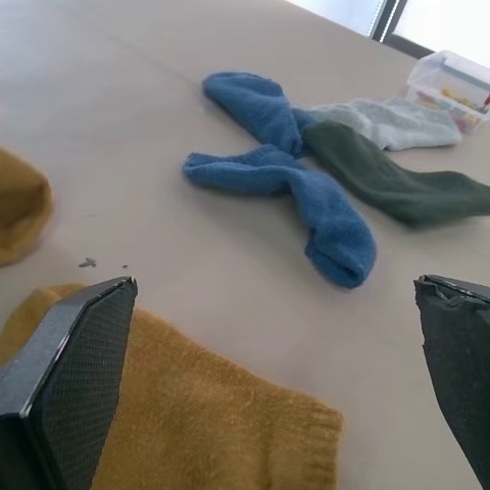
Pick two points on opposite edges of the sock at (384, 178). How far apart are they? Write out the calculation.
Physical span ≈ 13.4 cm
Edges: (310, 148), (472, 215)
Span in pixels = √((472 - 310)² + (215 - 148)²) = 175 px
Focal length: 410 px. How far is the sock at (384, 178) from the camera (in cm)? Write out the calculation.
Depth = focal length · physical span / span in pixels = 410 · 13.4 / 175 = 31.4 cm
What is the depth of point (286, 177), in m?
0.261
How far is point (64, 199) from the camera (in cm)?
24.5
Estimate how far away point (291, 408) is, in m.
0.172
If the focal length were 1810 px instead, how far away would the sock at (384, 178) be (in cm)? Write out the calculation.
Depth = focal length · physical span / span in pixels = 1810 · 13.4 / 175 = 138.6 cm
